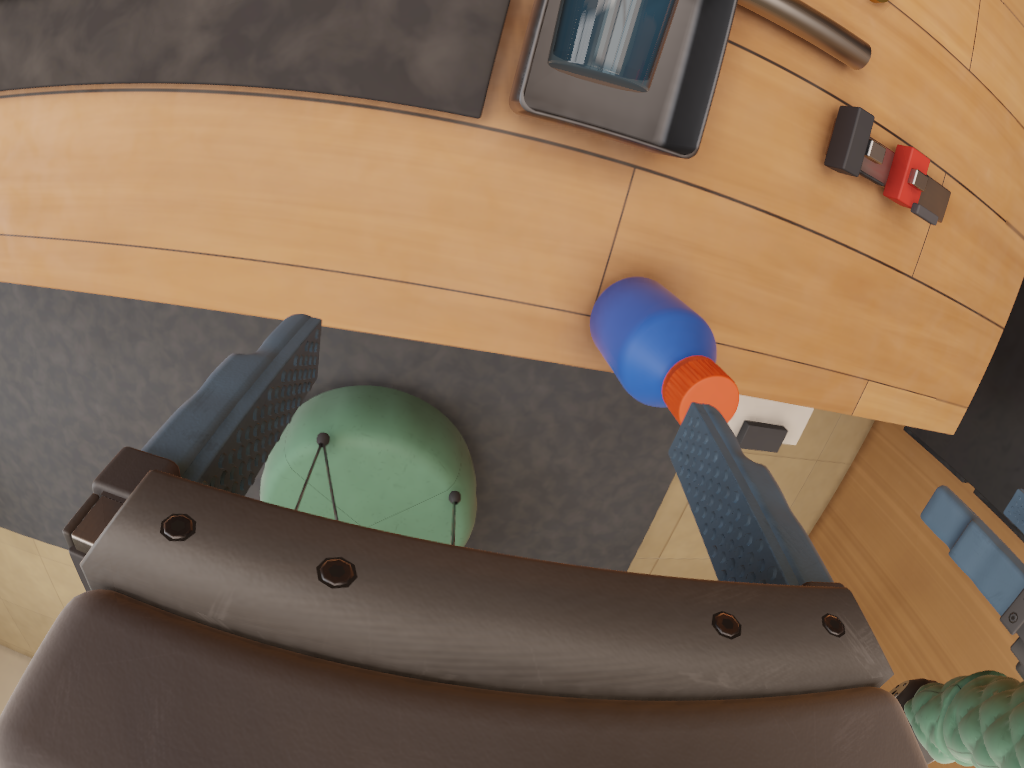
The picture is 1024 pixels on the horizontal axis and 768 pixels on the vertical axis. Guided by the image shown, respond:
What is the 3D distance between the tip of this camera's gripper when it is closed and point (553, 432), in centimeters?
121.2

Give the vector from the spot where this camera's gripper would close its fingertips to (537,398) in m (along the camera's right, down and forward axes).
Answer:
(0.064, 0.034, 1.147)

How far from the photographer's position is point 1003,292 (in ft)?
1.498

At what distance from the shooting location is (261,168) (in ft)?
1.052

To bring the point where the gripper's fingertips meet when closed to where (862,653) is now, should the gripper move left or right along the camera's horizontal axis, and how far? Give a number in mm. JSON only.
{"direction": "right", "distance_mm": 54}

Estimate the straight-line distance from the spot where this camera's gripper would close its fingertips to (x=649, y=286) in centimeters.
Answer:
24.9

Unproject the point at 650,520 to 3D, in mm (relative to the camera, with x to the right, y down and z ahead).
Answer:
(427, 420, 1557)

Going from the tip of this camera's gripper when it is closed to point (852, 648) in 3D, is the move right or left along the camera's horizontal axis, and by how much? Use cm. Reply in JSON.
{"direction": "right", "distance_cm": 5.2}

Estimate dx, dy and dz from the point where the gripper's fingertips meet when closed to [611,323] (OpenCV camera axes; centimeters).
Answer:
(7.0, -4.3, 20.7)

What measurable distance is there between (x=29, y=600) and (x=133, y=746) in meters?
2.659

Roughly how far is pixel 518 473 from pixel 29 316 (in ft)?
4.690

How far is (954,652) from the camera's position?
1.006m

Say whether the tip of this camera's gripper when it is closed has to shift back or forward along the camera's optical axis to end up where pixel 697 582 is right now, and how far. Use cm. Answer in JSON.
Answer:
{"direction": "back", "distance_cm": 8.4}

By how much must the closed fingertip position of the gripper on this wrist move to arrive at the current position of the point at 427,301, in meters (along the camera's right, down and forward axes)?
(-0.061, -0.063, 0.232)

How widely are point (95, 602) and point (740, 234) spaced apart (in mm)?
441

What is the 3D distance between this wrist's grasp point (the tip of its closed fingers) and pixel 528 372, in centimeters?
111.2

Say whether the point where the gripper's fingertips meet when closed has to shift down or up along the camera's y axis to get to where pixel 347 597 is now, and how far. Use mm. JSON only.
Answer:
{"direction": "down", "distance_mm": 22}

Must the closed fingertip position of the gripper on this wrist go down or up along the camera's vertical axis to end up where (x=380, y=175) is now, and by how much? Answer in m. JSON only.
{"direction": "up", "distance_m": 0.145}

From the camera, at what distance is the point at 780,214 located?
1.262ft

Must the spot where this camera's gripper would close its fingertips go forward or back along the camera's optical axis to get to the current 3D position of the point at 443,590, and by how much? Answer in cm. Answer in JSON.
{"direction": "back", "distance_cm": 9.5}
